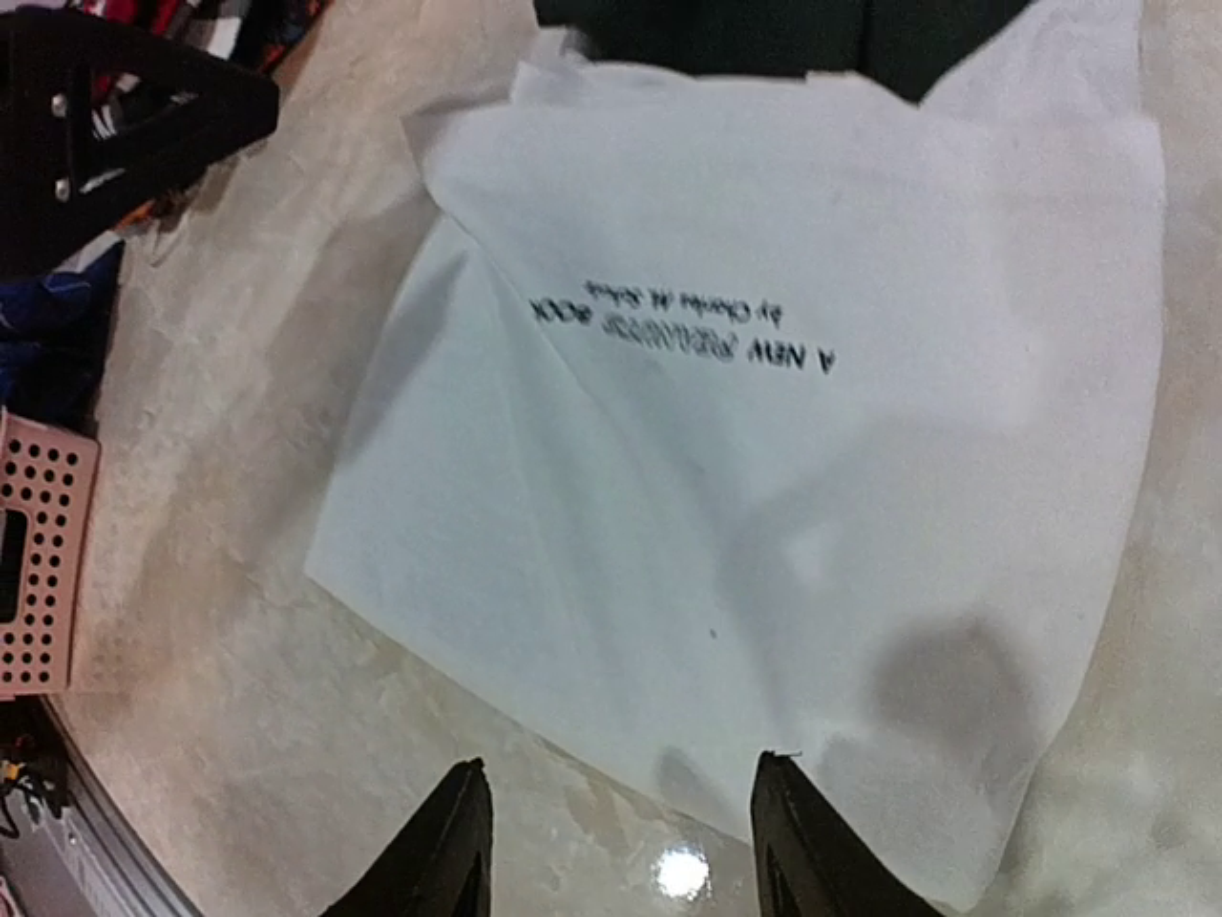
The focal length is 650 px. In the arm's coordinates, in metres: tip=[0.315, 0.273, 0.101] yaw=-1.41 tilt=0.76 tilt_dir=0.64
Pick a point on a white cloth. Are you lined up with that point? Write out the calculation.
White cloth: at (749, 434)
Spot straight below the gripper: (745, 708)
Offset right in the picture ≈ 0.007 m
Offset up in the picture ≈ 0.074 m
Picture right, in the arm's axes = (cos(yaw), sin(yaw)) = (cos(-1.41), sin(-1.41)) = (0.160, -0.987)
Picture up, in the arm's axes = (-sin(yaw), cos(yaw)) = (0.987, 0.160)
Move = offset right × picture right + offset up × picture up = 0.007 × (0.160, -0.987) + 0.074 × (0.987, 0.160) = (0.074, 0.005) m
New position = tip + move = (0.315, 0.273) + (0.074, 0.005) = (0.389, 0.278) m
Length of the move = √(0.074² + 0.005²) = 0.074 m
Lined up (within 0.02 m)? 0.074 ≥ 0.02, so no
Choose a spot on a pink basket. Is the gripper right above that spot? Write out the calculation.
Pink basket: at (48, 463)
Spot straight below the gripper: (745, 708)
Offset right in the picture ≈ -0.431 m
Offset up in the picture ≈ 0.104 m
Picture right, in the arm's axes = (cos(yaw), sin(yaw)) = (cos(-1.41), sin(-1.41)) = (0.160, -0.987)
Picture up, in the arm's axes = (-sin(yaw), cos(yaw)) = (0.987, 0.160)
Move = offset right × picture right + offset up × picture up = -0.431 × (0.160, -0.987) + 0.104 × (0.987, 0.160) = (0.034, 0.442) m
New position = tip + move = (0.315, 0.273) + (0.034, 0.442) = (0.349, 0.715) m
Length of the move = √(0.034² + 0.442²) = 0.443 m
Lined up (within 0.02 m)? 0.443 ≥ 0.02, so no
